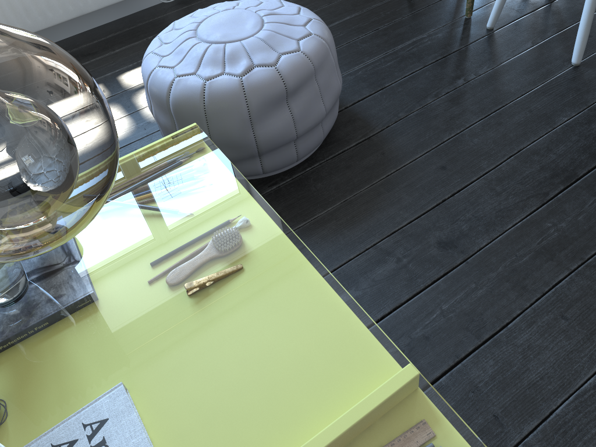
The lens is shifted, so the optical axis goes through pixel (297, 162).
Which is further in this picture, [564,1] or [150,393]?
[150,393]

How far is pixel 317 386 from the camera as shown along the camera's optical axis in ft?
32.4

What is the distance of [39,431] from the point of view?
9.54 m

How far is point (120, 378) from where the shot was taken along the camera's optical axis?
1008 centimetres

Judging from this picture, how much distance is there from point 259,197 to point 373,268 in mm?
9288

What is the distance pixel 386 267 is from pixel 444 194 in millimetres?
295

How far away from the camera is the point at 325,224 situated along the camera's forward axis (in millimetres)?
1400

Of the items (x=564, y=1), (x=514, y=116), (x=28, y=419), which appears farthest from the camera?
(x=28, y=419)

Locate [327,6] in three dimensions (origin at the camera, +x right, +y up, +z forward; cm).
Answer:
(14, 72, 237)

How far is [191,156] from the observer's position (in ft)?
34.6

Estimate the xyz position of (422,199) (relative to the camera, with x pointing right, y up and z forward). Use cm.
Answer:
(35, -10, 142)

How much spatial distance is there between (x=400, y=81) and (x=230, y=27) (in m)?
0.68

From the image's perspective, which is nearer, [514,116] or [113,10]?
[514,116]

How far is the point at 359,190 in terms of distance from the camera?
1482 millimetres

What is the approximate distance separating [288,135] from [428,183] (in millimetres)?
423

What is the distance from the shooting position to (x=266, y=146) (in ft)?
4.68

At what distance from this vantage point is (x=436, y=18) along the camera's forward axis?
85.0 inches

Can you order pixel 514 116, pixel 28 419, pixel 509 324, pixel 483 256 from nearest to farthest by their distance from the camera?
1. pixel 509 324
2. pixel 483 256
3. pixel 514 116
4. pixel 28 419

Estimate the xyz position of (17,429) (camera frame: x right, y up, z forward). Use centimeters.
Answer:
(-519, -493, 947)

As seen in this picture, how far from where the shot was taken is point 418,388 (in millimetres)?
9342

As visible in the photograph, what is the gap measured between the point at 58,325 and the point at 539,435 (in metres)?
10.9

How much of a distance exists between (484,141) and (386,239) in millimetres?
487

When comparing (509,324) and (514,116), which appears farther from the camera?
(514,116)
